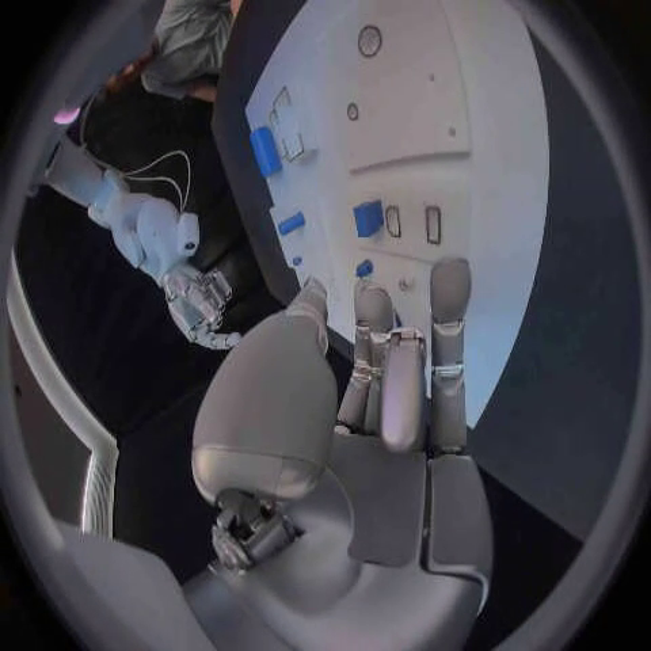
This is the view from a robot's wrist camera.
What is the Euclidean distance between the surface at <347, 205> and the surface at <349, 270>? Straight line: 7 cm.
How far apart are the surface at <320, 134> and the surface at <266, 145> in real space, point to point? Looks like 10 cm.
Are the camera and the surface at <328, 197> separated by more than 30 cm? no
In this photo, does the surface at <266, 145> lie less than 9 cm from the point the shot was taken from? no
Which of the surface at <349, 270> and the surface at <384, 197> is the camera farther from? The surface at <349, 270> lies farther out.
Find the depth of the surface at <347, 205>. Estimated at 18 cm.
